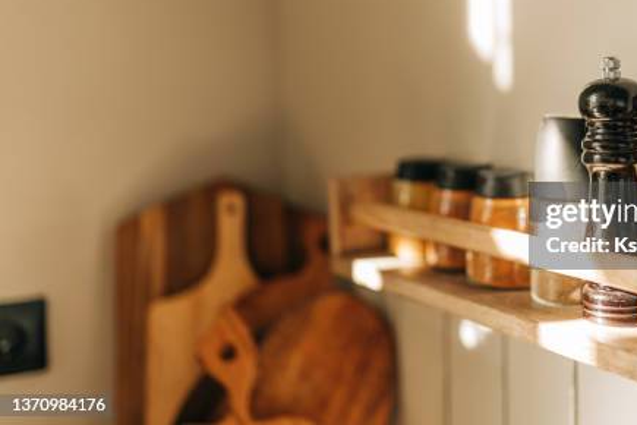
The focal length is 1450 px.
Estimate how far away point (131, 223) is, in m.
1.66
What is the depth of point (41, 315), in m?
1.61
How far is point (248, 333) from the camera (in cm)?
158.6
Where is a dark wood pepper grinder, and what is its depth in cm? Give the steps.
Location: (614, 178)
Opposite edges: (614, 57), (617, 324)
Size in the image = sqrt((617 - 614)^2 + (324 - 57)^2) = 267 px
True size ≈ 21.3 cm
Depth = focal length * true size / size in the image = 1450 * 21.3 / 267 = 115.7 cm
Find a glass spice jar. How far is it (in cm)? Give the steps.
Location: (500, 214)
Opposite edges: (495, 286), (503, 169)
Size in the image = sqrt((503 - 495)^2 + (286 - 169)^2) = 117 px
True size ≈ 10.6 cm
Depth = focal length * true size / size in the image = 1450 * 10.6 / 117 = 131.4 cm
